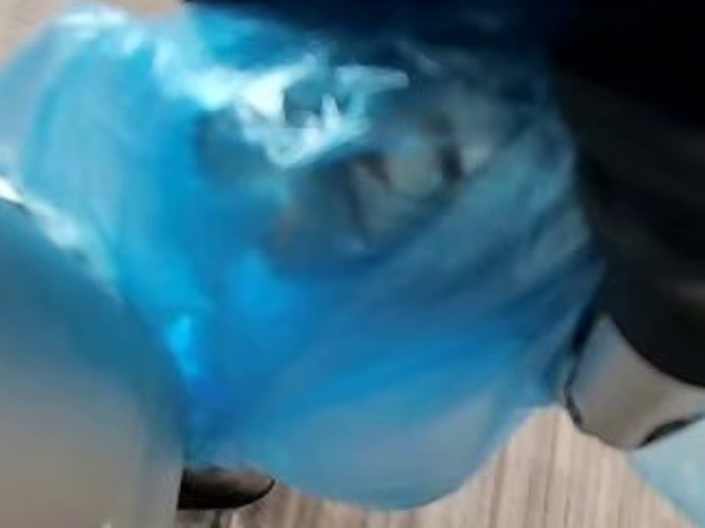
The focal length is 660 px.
(1) What distance separates point (x=55, y=318) from the camera, in cm?
Solution: 8.7cm
(2) Find which of point (x=488, y=216) and point (x=260, y=505) lies farther from the camera.
Solution: point (x=260, y=505)
(3) how far is point (x=514, y=192) from point (x=55, y=318) in real life
In cm, please.
Solution: 5.7cm
(4) What's the range from the camera to point (x=527, y=168), in cm?
Solution: 7.7cm
(5) For this image, determine the depth of point (x=379, y=220). In cm, please.
Solution: 8.1cm
(6) In this picture, how far from the camera is point (x=551, y=27), in cm?
Solution: 7.0cm
(7) Camera distance of point (x=514, y=192), in cm?
Solution: 7.7cm
